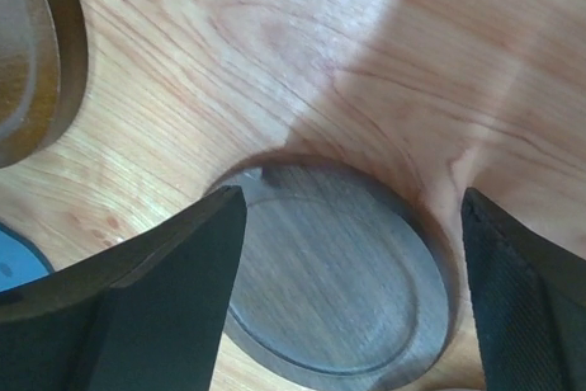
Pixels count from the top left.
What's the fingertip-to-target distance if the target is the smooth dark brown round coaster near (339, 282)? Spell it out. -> four centimetres
